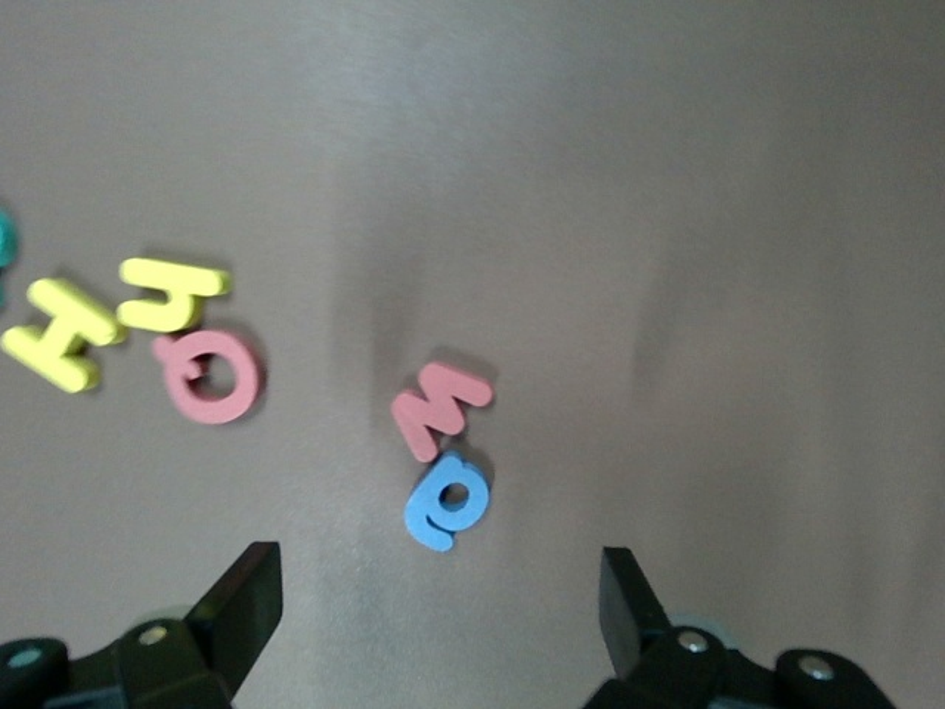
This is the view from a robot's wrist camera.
finger-to-round blue letter @ x=448, y=501 gap: 43 mm.
